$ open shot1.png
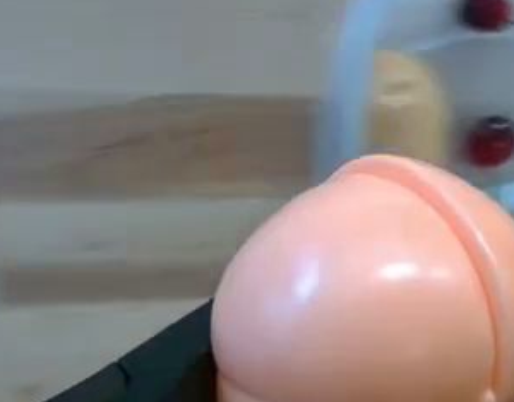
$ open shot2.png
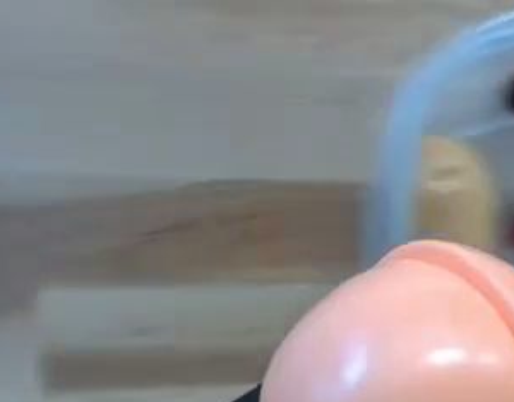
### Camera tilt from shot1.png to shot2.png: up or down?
up

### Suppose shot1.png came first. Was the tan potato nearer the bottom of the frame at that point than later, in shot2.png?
no

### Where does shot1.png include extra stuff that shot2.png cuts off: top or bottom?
bottom

